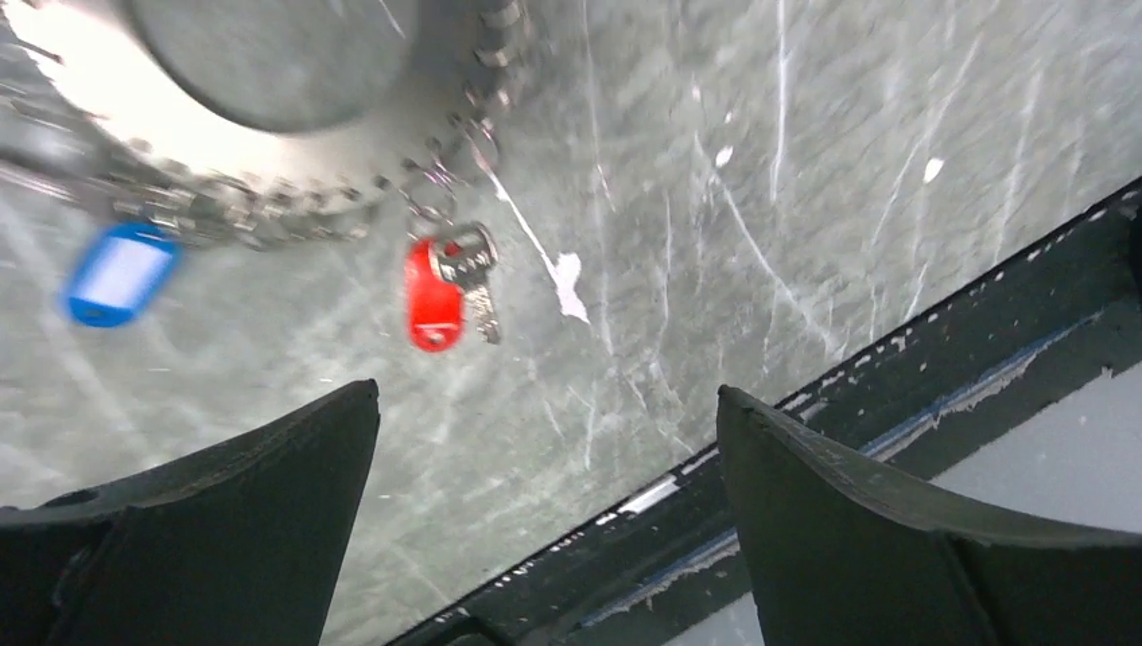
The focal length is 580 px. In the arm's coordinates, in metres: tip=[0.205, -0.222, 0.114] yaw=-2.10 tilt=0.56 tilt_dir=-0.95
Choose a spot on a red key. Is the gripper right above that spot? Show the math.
Red key: pixel (434, 294)
Where the gripper would land: (495, 281)
Offset right in the image ≈ -0.024 m
Offset up in the image ≈ -0.004 m
Image right, in the arm's axes = (cos(yaw), sin(yaw)) = (cos(-2.10), sin(-2.10)) = (-0.505, -0.863)
Image up, in the arm's axes = (-sin(yaw), cos(yaw)) = (0.863, -0.505)
Move = offset right · image right + offset up · image up = -0.024 · (-0.505, -0.863) + (-0.004) · (0.863, -0.505) = (0.009, 0.023) m
Goal = tip + move = (0.205, -0.222) + (0.009, 0.023) = (0.214, -0.199) m
Distance to move = √(0.009² + 0.023²) = 0.025 m
Lined up (within 0.02 m)? 0.025 ≥ 0.02, so no
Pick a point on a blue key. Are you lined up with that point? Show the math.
Blue key: pixel (119, 272)
Where the gripper would land: (495, 281)
Offset right in the image ≈ -0.131 m
Offset up in the image ≈ 0.014 m
Image right, in the arm's axes = (cos(yaw), sin(yaw)) = (cos(-2.10), sin(-2.10)) = (-0.505, -0.863)
Image up, in the arm's axes = (-sin(yaw), cos(yaw)) = (0.863, -0.505)
Move = offset right · image right + offset up · image up = -0.131 · (-0.505, -0.863) + 0.014 · (0.863, -0.505) = (0.078, 0.106) m
Goal = tip + move = (0.205, -0.222) + (0.078, 0.106) = (0.283, -0.116) m
Distance to move = √(0.078² + 0.106²) = 0.132 m
Lined up (within 0.02 m)? 0.132 ≥ 0.02, so no
